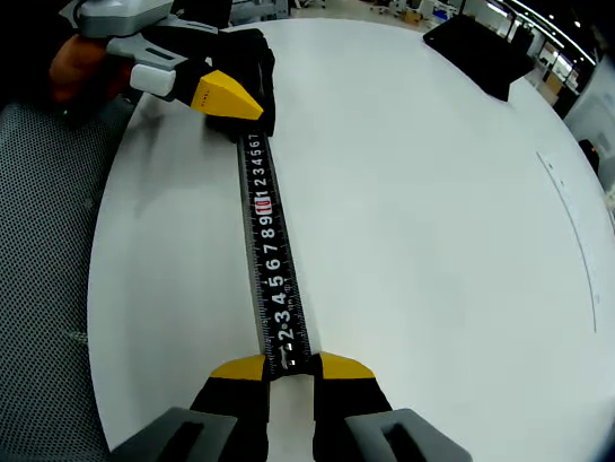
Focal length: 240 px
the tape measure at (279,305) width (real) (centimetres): 2.3
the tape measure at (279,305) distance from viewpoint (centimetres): 11.6
